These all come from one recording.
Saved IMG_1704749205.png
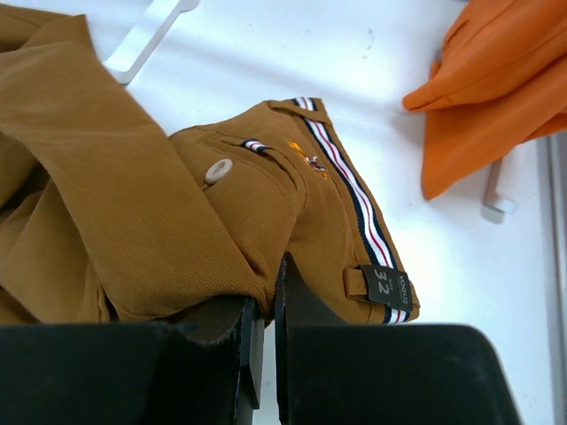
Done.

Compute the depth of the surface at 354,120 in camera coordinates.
18.6 in
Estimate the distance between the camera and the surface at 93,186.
4.9 in
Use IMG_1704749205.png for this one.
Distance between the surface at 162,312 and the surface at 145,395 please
3.1 in
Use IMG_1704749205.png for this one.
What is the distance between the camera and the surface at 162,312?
4.0 in
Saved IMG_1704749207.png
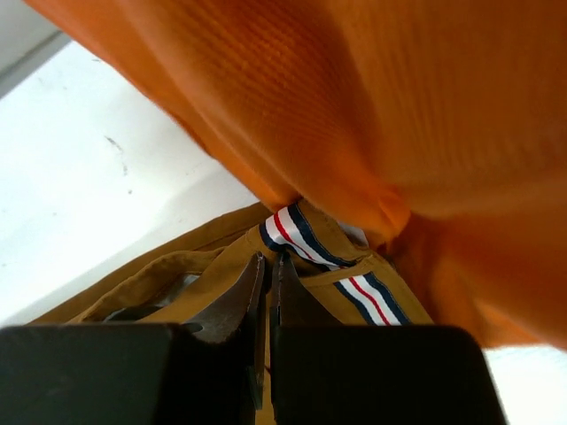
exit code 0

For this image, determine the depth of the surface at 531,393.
9.1 in
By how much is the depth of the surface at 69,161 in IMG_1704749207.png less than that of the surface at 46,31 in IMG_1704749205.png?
3.2 in
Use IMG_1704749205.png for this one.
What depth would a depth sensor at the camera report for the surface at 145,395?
1.2 in
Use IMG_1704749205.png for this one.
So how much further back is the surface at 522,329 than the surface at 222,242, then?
11.6 in
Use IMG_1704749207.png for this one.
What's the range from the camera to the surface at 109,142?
12.9 in
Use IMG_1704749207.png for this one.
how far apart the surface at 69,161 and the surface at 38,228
3.0 in
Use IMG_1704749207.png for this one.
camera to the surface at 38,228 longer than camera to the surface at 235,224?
yes
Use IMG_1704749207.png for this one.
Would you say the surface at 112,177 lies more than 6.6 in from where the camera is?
yes
